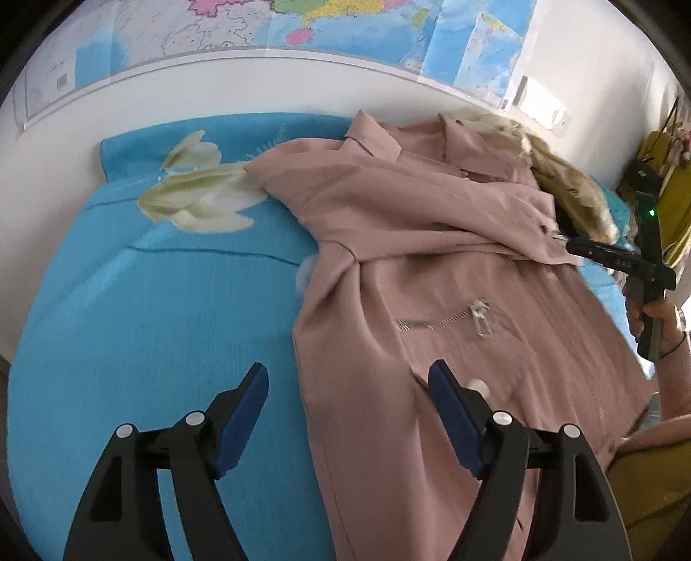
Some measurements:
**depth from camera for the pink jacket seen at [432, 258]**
~8.2 inches

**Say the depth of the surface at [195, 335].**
~5.7 inches

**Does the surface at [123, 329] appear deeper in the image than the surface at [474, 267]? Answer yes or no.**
no

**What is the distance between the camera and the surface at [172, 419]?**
~4.3 inches

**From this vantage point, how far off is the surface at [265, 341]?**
~6.0 inches

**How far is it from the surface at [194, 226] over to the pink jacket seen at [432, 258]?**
~8.1 inches

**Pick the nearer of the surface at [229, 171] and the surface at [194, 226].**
the surface at [194, 226]

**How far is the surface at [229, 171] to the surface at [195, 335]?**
~8.3 inches

